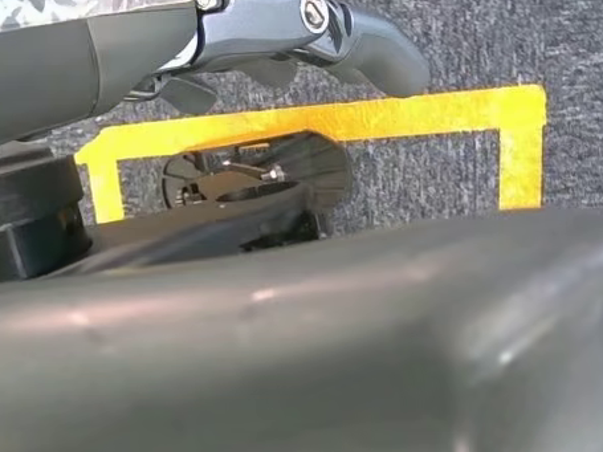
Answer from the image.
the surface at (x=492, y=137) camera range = 21 inches
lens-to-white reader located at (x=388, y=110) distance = white reader not visible
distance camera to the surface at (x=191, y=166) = 23 inches
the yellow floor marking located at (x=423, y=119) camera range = 22 inches
